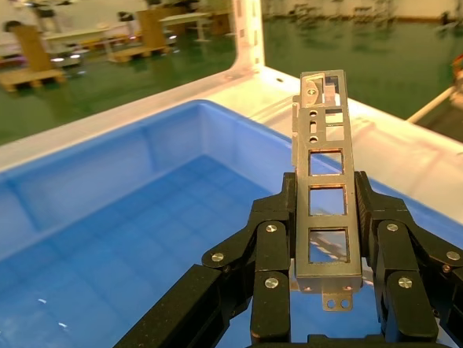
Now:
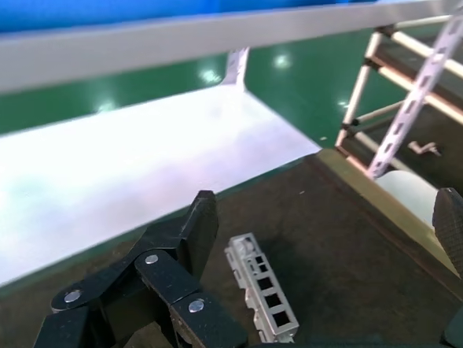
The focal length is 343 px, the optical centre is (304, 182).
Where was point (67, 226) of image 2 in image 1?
out of view
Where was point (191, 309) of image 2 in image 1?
on the gripper
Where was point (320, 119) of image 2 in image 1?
hidden
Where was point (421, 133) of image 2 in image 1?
hidden
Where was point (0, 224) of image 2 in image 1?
out of view
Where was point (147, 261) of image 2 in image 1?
on the gripper
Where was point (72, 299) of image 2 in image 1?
on the gripper
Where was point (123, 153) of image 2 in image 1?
out of view
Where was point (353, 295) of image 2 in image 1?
out of view
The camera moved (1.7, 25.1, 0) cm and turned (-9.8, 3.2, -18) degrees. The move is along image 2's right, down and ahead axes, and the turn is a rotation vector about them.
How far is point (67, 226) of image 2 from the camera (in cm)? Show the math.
Match in image 1: out of view, so can't triangulate
Estimated depth: about 44.8 cm
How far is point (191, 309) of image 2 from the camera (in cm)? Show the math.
Match in image 1: it moves with the camera, so can't triangulate
Estimated depth: about 8.6 cm
